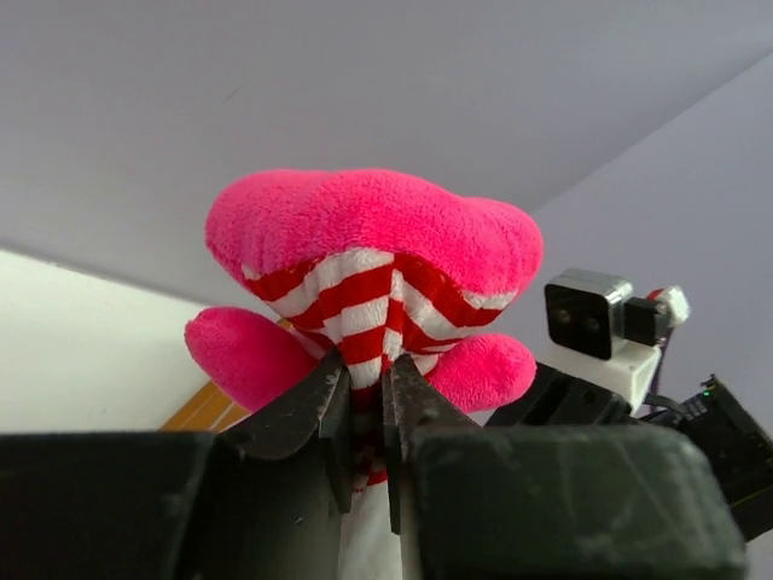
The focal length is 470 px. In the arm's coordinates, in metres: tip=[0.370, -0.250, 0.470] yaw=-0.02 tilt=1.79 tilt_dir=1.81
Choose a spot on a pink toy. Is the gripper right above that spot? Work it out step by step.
Pink toy: pixel (382, 265)
Where the gripper would land: (371, 348)
Offset right in the picture ≈ -0.027 m (as if seen from straight overhead; perspective puts the point's pixel right of the landing spot)
Offset up in the picture ≈ -0.018 m (as if seen from straight overhead; perspective puts the point's pixel above the landing spot)
Picture right, in the arm's axes = (cos(yaw), sin(yaw)) = (cos(-0.02), sin(-0.02)) = (1.000, -0.020)
Picture up, in the arm's axes = (-sin(yaw), cos(yaw)) = (0.020, 1.000)
Move = offset right × picture right + offset up × picture up = -0.027 × (1.000, -0.020) + (-0.018) × (0.020, 1.000) = (-0.027, -0.017) m
Goal = tip + move = (0.370, -0.250) + (-0.027, -0.017) = (0.343, -0.267) m
Distance to move = √((-0.027)² + (-0.017)²) = 0.032 m
Lined up (within 0.02 m)? 0.032 ≥ 0.02, so no
